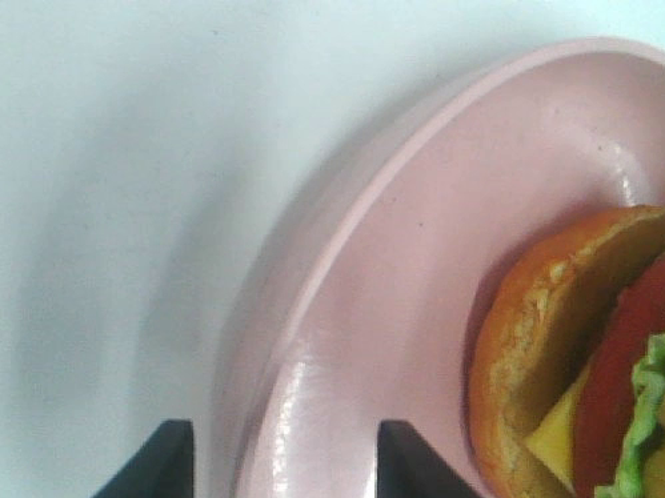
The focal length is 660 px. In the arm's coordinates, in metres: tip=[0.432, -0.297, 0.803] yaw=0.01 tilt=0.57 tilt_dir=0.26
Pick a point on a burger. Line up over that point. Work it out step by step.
Burger: pixel (608, 441)
Going straight down, the gripper lands at: (200, 402)
Error right in the picture ≈ 0.075 m
Error up in the picture ≈ -0.007 m
Picture right, in the arm's axes = (cos(yaw), sin(yaw)) = (cos(0.01), sin(0.01)) = (1.000, 0.010)
Picture up, in the arm's axes = (-sin(yaw), cos(yaw)) = (-0.010, 1.000)
Move = error right · picture right + error up · picture up = 0.075 · (1.000, 0.010) + (-0.007) · (-0.010, 1.000) = (0.075, -0.006) m
Goal = tip + move = (0.432, -0.297) + (0.075, -0.006) = (0.507, -0.303) m
Distance to move = √(0.075² + (-0.006)²) = 0.075 m
Lined up before the move (within 0.02 m)? 0.075 ≥ 0.02, so no
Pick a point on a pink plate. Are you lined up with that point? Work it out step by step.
Pink plate: pixel (395, 266)
Going straight down, the gripper lands at: (200, 402)
Error right in the picture ≈ 0.051 m
Error up in the picture ≈ 0.027 m
Picture right, in the arm's axes = (cos(yaw), sin(yaw)) = (cos(0.01), sin(0.01)) = (1.000, 0.010)
Picture up, in the arm's axes = (-sin(yaw), cos(yaw)) = (-0.010, 1.000)
Move = error right · picture right + error up · picture up = 0.051 · (1.000, 0.010) + 0.027 · (-0.010, 1.000) = (0.051, 0.028) m
Goal = tip + move = (0.432, -0.297) + (0.051, 0.028) = (0.483, -0.269) m
Distance to move = √(0.051² + 0.028²) = 0.058 m
Lined up (within 0.02 m)? 0.058 ≥ 0.02, so no
